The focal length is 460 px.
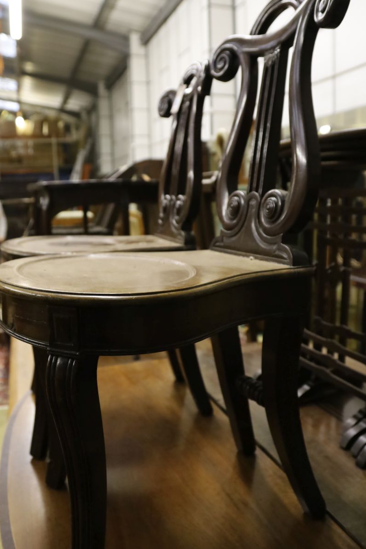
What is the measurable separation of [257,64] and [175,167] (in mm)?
464

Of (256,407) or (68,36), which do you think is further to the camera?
(68,36)

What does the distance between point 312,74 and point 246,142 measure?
9.08ft

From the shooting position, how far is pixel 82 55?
30.4 ft

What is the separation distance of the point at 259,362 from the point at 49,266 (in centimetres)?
111

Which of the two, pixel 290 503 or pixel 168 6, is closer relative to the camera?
pixel 290 503

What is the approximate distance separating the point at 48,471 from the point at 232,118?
4500 millimetres

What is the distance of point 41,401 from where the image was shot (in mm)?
1156

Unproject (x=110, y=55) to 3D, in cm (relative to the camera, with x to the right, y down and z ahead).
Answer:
(-143, -431, 891)

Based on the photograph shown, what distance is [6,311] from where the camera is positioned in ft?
2.50

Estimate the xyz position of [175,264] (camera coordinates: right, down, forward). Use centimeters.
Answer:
(-1, -2, 91)

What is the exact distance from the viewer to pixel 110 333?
663 millimetres

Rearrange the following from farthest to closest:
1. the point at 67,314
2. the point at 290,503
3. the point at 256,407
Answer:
the point at 256,407, the point at 290,503, the point at 67,314

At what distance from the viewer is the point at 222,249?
1127mm

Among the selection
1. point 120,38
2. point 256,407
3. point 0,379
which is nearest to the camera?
point 256,407

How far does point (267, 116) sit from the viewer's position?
3.34 feet

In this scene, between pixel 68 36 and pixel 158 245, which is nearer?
pixel 158 245

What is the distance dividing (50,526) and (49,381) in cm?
46

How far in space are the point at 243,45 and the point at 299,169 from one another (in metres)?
0.41

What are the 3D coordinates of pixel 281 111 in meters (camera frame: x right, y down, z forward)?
(0.22, -0.37, 1.04)

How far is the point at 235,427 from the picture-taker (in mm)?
1176

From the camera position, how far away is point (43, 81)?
11.5 metres

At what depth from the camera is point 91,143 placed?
12087mm
